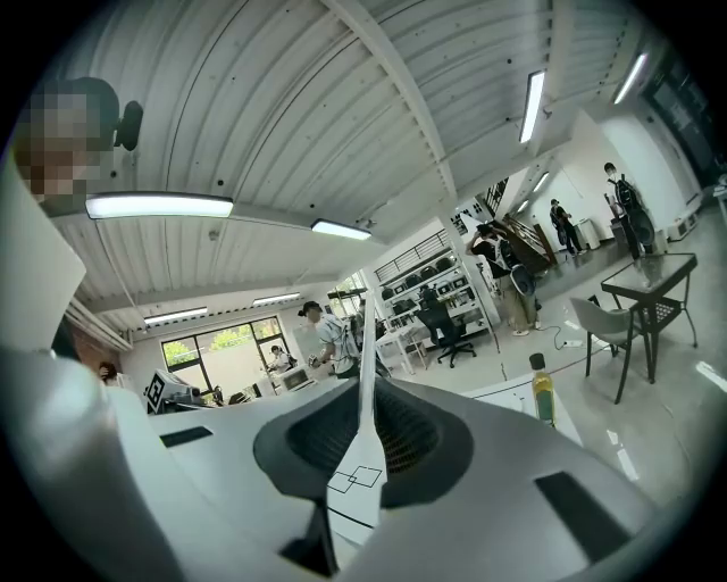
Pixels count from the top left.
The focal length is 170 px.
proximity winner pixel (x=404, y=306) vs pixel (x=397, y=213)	pixel (x=397, y=213)
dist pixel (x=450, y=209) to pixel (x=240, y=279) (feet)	16
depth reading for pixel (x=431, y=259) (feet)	12
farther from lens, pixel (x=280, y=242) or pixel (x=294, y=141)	pixel (x=280, y=242)
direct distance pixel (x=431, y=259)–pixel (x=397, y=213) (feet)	4
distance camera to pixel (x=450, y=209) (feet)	12
